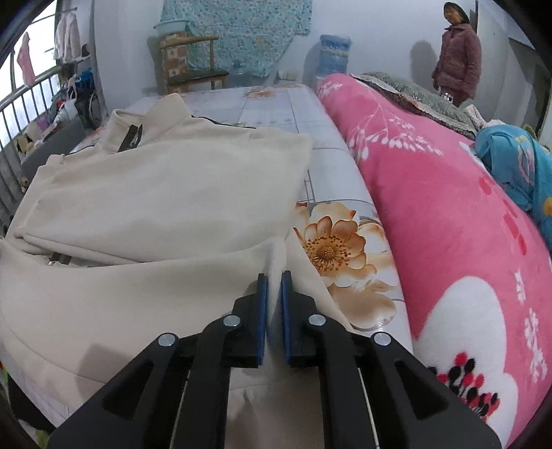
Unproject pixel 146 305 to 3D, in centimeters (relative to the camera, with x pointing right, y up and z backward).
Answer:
(-8.4, -5.1, -11.5)

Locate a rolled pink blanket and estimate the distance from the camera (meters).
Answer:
[448,214], 0.157 meters

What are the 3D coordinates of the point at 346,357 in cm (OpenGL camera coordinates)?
(2.4, -4.3, -5.8)

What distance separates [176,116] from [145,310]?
0.916 feet

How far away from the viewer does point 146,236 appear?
0.453 feet

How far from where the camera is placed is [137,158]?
8.36 inches

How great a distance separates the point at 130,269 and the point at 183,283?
1.89 inches

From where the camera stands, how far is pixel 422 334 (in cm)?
11.1

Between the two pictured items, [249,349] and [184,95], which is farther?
[184,95]

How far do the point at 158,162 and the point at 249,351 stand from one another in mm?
218

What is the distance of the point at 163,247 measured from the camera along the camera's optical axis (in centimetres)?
13.5

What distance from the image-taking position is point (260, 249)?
0.13 meters

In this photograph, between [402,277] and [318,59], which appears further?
[318,59]

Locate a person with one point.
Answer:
[456, 59]

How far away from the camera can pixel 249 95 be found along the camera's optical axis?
46.1 centimetres

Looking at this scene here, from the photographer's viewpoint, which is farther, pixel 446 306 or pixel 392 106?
pixel 392 106

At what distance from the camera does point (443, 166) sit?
22.4 cm

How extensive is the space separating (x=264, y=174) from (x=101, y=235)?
15.7 cm

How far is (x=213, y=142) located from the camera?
23.7 cm
